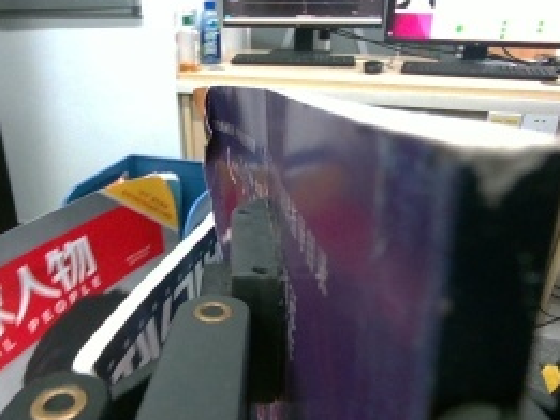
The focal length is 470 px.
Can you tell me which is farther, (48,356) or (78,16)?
(78,16)

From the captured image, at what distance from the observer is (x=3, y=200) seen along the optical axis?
1544 millimetres

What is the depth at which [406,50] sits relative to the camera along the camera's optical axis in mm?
1758

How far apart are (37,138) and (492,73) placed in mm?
1538

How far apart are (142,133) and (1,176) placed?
498 millimetres

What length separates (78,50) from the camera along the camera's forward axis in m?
1.489

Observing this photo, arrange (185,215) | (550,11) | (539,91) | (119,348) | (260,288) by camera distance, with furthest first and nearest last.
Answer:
(550,11)
(539,91)
(185,215)
(119,348)
(260,288)

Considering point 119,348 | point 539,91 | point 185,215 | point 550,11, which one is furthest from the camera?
point 550,11

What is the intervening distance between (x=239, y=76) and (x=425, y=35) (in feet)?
2.199

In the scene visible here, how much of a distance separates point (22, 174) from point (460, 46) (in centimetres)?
166.2

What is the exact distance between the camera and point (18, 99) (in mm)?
1593

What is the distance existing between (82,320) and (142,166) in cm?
12.0

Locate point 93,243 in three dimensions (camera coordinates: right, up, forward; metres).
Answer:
(-0.119, -0.021, 0.288)

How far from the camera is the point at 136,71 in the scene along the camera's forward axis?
1487mm

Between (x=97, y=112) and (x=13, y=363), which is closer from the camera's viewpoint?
(x=13, y=363)

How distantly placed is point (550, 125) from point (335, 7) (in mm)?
817

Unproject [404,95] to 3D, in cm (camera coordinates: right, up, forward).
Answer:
(34.8, 32.4, 134.0)

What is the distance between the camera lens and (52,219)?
26.4 cm

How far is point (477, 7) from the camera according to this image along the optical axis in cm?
155.2

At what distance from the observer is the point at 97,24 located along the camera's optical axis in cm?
144.7

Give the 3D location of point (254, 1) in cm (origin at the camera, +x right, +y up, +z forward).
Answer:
(-9.8, 77.8, 172.2)

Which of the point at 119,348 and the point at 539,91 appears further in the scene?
the point at 539,91

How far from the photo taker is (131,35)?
1443 millimetres
